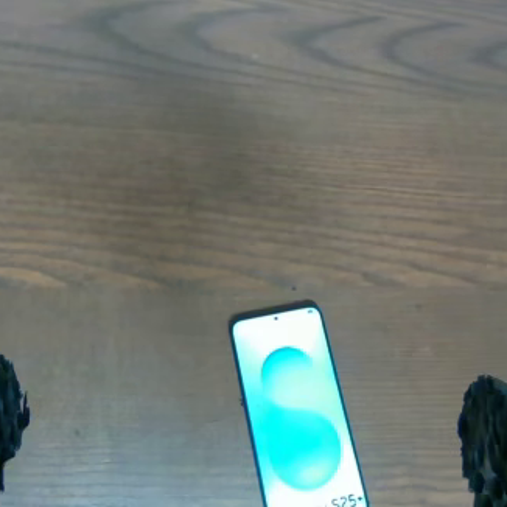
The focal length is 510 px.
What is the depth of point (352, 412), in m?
0.392
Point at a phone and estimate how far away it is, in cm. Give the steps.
Position in the image: (288, 377)
Edge pixels: (248, 420), (342, 402)
Apparent size = sqrt((342 - 248)^2 + (420 - 402)^2) = 96 px
Physical size: about 7.4 cm
Distance from the camera = focal length * physical size / apparent size = 510 * 7.4 / 96 = 39.3 cm
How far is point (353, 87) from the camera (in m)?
0.493
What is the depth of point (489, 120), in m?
0.505
